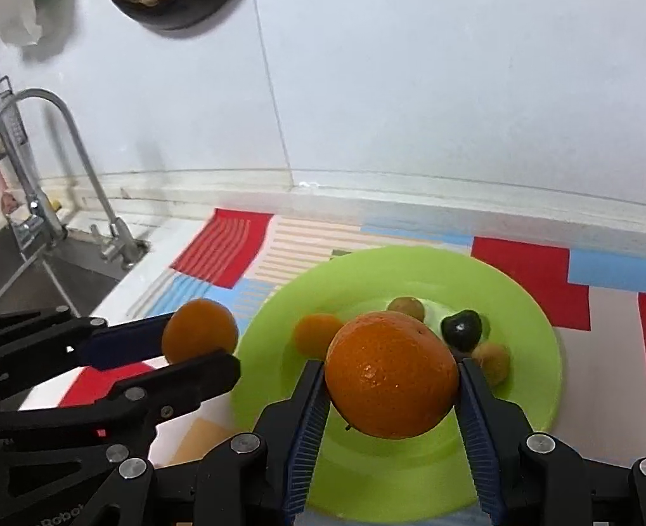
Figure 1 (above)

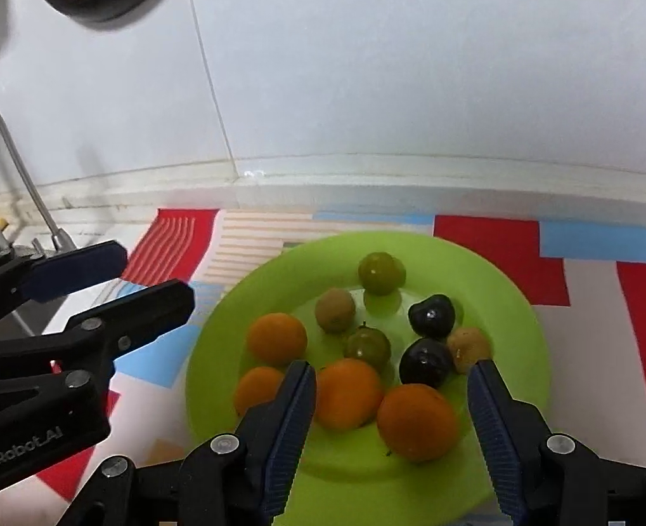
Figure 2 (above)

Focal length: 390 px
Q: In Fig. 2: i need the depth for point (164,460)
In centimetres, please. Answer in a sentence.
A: It's roughly 21.3 cm from the lens.
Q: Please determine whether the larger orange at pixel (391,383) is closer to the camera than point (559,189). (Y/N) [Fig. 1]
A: Y
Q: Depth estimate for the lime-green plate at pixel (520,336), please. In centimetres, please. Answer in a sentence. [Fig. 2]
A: The lime-green plate at pixel (520,336) sits about 20.8 cm away.
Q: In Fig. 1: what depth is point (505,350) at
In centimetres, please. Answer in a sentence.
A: It's roughly 22.1 cm from the lens.
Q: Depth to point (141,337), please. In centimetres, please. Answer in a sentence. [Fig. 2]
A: It's about 12.8 cm away.
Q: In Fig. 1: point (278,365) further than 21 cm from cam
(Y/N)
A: Y
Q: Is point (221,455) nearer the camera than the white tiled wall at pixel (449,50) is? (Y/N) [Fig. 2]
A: Y
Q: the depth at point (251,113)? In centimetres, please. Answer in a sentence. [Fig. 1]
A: I'd say 37.0 cm.
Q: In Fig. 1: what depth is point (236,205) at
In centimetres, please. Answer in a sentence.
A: It's roughly 44.0 cm from the lens.
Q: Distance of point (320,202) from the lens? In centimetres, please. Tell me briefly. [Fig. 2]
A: 34.3 cm or so.
